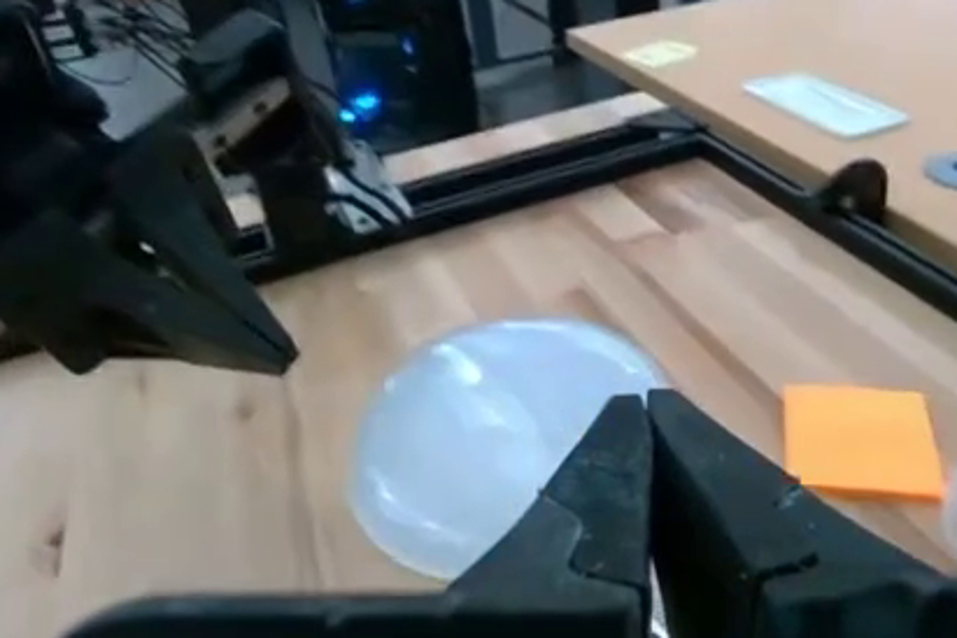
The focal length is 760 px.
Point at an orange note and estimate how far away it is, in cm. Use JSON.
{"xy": [865, 443], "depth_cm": 40.0}
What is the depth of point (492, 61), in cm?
337.4
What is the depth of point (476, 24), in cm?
327.3
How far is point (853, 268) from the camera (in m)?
0.549
